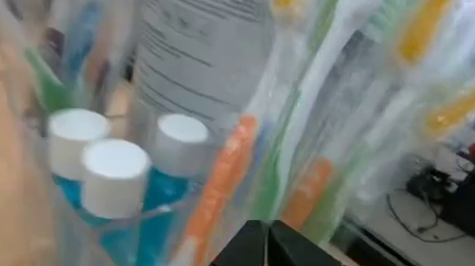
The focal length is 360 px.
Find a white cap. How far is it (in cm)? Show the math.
Position in the image: (115, 160)
Opposite edges: (114, 218), (117, 139)
Apparent span = √((117 - 114)² + (218 - 139)²) = 79 px
Actual span ≈ 2.9 cm
Depth = focal length × actual span / apparent span = 360 × 2.9 / 79 = 13.2 cm
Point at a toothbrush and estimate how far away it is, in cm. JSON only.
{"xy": [360, 0], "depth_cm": 10.6}
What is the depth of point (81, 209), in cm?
13.2
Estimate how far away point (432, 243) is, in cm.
176.9
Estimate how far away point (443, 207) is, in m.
2.05
